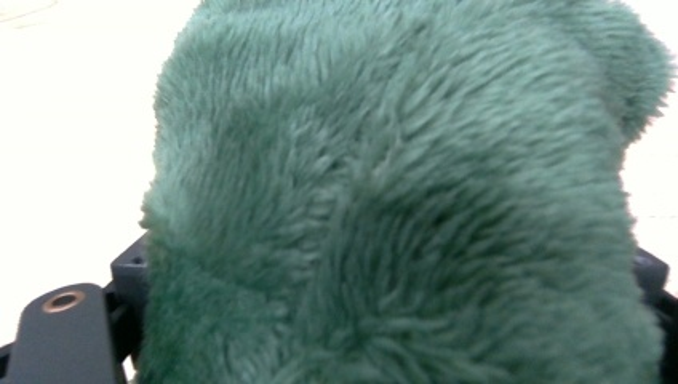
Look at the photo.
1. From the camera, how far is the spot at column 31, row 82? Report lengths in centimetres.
About 15.7 cm
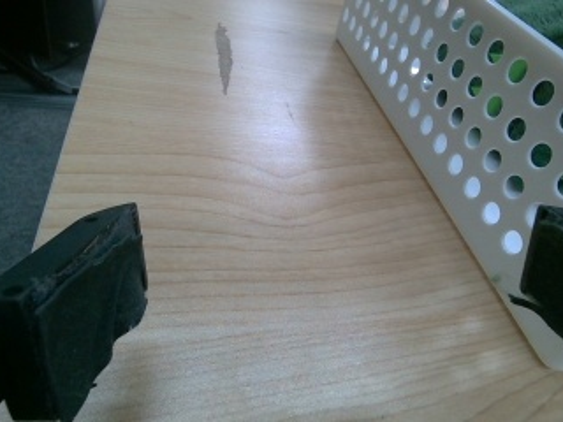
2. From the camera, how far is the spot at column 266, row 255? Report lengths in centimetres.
About 14.8 cm
